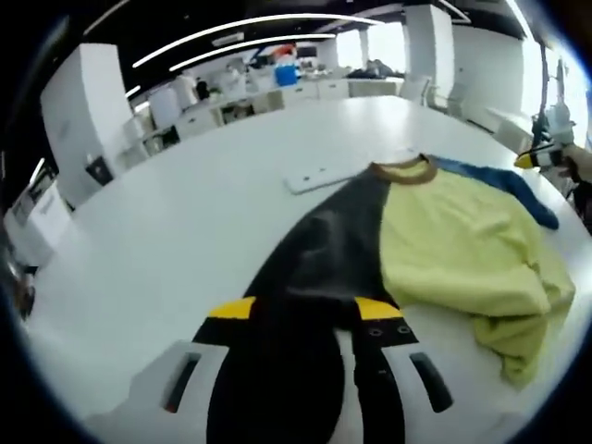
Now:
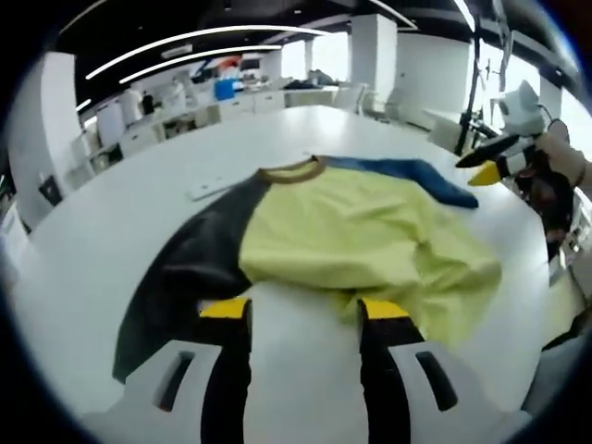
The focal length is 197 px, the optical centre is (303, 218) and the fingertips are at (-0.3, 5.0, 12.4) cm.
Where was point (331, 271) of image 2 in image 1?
[487, 298]
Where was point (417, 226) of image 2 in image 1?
[527, 247]
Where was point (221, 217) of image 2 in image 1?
[343, 220]
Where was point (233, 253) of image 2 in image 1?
[372, 270]
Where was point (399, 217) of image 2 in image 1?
[513, 236]
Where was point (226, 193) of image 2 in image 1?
[340, 190]
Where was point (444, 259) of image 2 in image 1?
[546, 284]
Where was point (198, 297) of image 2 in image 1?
[333, 325]
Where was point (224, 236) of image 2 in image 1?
[353, 245]
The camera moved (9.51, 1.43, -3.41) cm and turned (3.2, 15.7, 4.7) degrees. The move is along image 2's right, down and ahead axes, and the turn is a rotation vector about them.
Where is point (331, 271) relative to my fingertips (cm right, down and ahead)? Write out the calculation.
Match in image 1: (487, 298)
Lens distortion: too large to triangulate
Depth ≈ 14.8 cm
Right of the camera ≈ 2.2 cm
Down from the camera ≈ 4.1 cm
Offset = (right, down, depth) - fingertips = (2.2, 4.1, 14.8) - (-0.3, 5.0, 12.4) = (2.5, -0.9, 2.4) cm
Is that point where the fingertips would close? no
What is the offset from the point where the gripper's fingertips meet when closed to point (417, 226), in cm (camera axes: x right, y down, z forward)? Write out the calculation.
Match in image 1: (527, 247)
Lens distortion: too large to triangulate
Depth ≈ 22.3 cm
Right of the camera ≈ 14.7 cm
Down from the camera ≈ 1.0 cm
Offset = (right, down, depth) - fingertips = (14.7, 1.0, 22.3) - (-0.3, 5.0, 12.4) = (15.0, -4.0, 9.9) cm
Is that point where the fingertips would close? no
